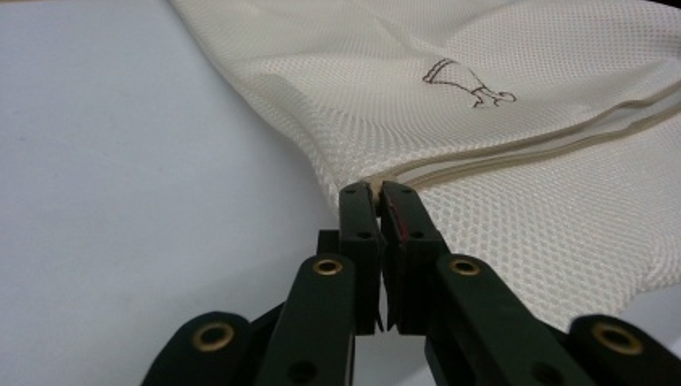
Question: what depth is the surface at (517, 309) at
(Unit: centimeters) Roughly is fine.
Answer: 6 cm from the camera.

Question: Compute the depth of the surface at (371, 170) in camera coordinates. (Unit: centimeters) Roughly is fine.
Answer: Roughly 16 cm from the viewpoint.

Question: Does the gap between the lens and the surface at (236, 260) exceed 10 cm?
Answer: yep

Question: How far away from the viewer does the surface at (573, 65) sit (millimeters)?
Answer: The surface at (573, 65) sits about 316 mm away.

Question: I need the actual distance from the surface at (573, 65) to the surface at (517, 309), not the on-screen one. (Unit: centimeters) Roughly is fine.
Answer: Straight line: 34 cm.

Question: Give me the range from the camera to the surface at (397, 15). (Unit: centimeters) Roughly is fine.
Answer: It's about 37 cm away.

